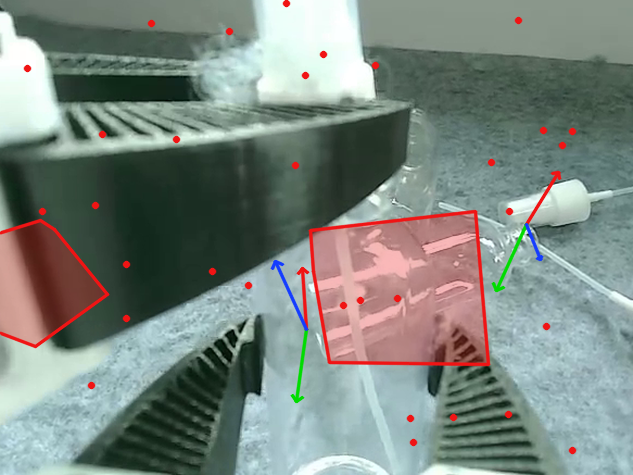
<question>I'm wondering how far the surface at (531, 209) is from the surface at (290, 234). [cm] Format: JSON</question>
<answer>{"estimate_cm": 23.5}</answer>
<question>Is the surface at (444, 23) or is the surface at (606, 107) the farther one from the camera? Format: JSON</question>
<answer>{"estimate": "surface at (444, 23)"}</answer>
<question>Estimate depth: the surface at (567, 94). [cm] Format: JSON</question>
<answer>{"estimate_cm": 36.6}</answer>
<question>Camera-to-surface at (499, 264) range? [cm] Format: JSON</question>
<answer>{"estimate_cm": 25.8}</answer>
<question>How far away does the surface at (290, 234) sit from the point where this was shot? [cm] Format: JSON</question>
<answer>{"estimate_cm": 6.2}</answer>
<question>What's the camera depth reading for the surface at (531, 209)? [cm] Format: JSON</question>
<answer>{"estimate_cm": 26.4}</answer>
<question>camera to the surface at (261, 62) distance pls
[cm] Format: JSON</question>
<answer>{"estimate_cm": 9.7}</answer>
